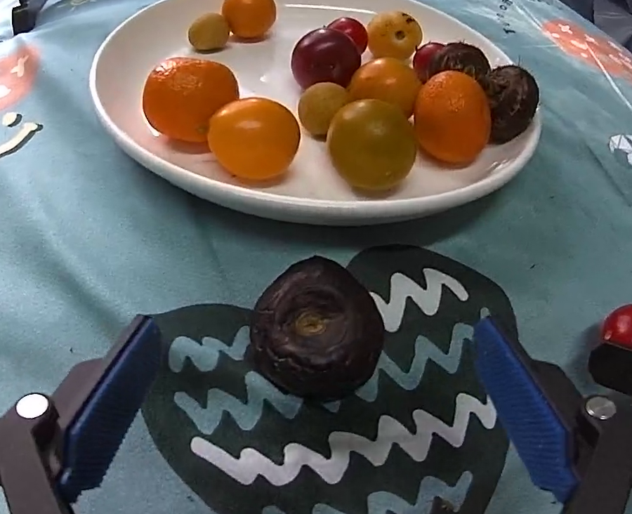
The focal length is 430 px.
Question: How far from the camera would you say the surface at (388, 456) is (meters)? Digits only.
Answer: 0.134

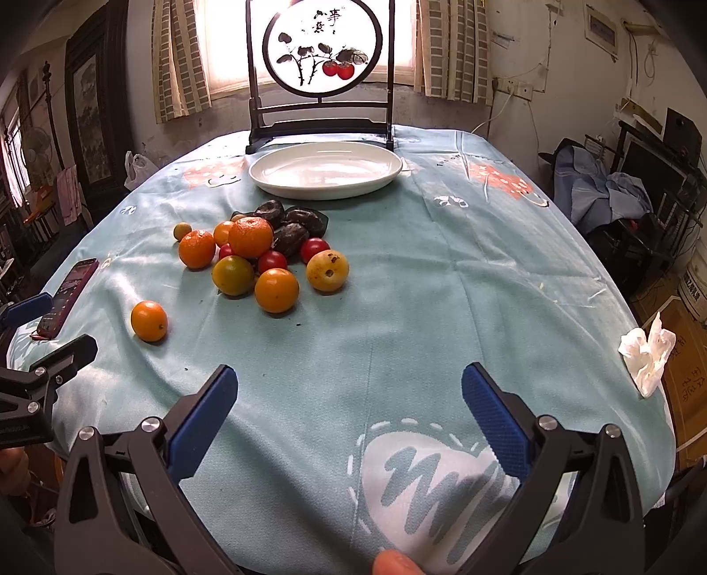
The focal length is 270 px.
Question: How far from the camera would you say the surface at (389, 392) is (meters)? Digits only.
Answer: 0.175

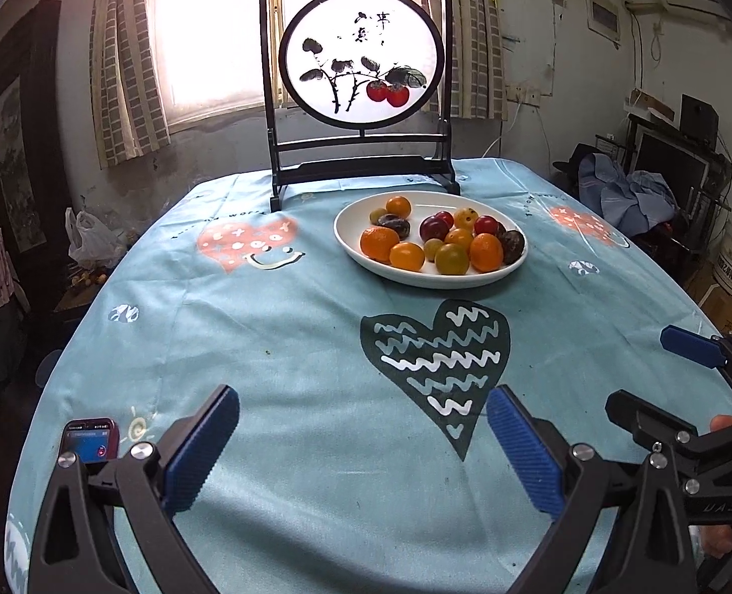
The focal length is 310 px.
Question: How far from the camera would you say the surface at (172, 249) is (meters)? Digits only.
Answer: 0.398

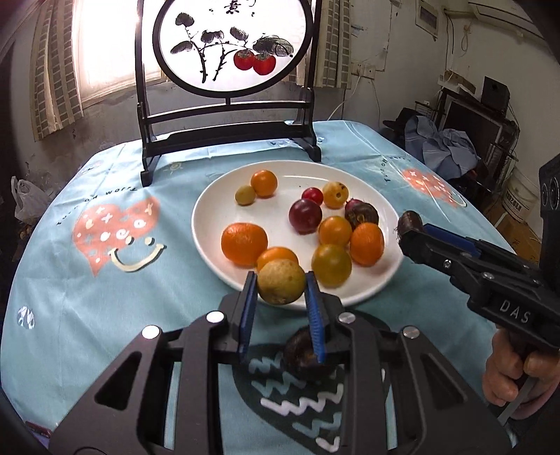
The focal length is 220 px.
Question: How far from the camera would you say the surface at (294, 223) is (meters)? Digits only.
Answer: 0.248

